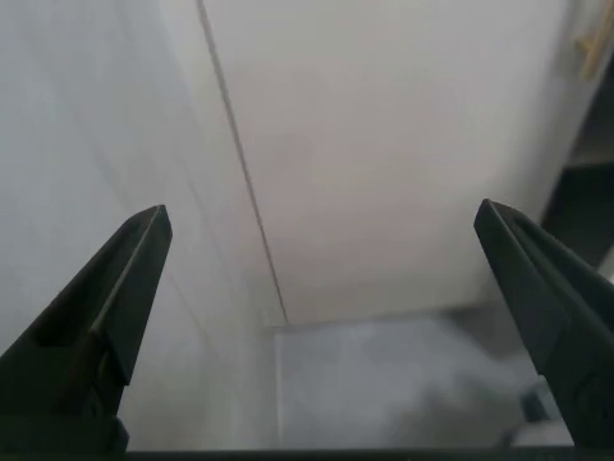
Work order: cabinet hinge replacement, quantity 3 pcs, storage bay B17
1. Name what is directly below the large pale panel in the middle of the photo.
a grey floor
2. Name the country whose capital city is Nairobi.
Nairobi is the capital of Kenya.
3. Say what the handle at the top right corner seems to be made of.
wood or brass-coloured metal
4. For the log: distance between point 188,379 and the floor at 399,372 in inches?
22
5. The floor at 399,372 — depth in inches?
31
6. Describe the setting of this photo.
indoors, beside pale panels and a grey floor
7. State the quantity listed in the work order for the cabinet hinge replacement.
3 pcs
